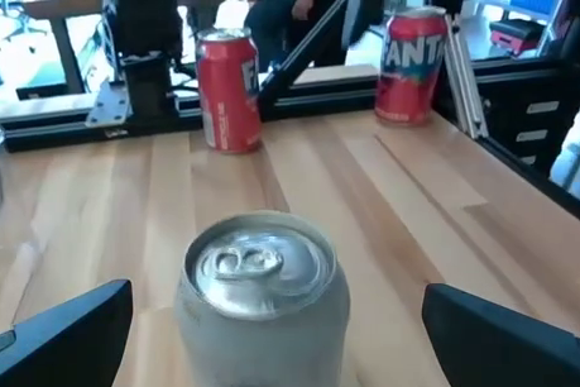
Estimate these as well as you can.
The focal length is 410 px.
the red metal soda can seen at x=226, y=49 how wide
In centimetres, please. Digits only.

6.1

Before I go further, how long is the red metal soda can seen at x=226, y=49? In centimetres, please. Digits only.

12.3

What distance separates the silver-topped can seen at x=262, y=296 from the camera? In centimetres, please. Digits only.

12.9

